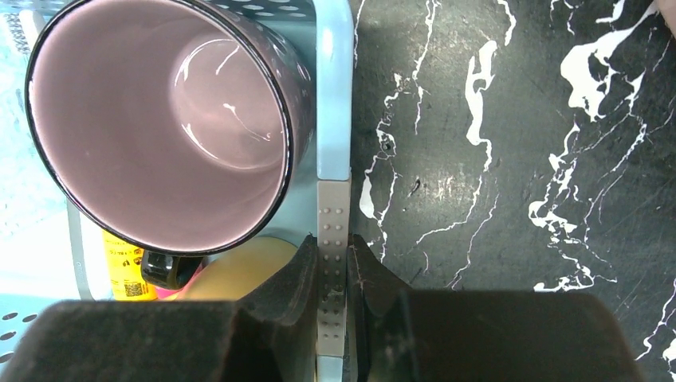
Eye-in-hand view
1. what depth is the point at 594,114 at
Give it in metres.
0.178 m
2. If I drew a straight line from the point at 261,259 to the point at 595,126, how long would it be? Give it in metres.
0.190 m
3. Taking 0.4 m as the threshold, is the point at 556,270 beyond it from the camera?
no
